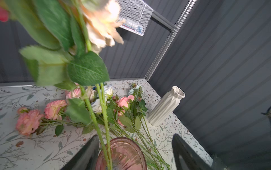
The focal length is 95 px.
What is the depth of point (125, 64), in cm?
71.1
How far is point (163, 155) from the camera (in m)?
0.46
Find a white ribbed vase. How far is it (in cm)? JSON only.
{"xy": [166, 105], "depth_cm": 47.7}
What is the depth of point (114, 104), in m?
0.44
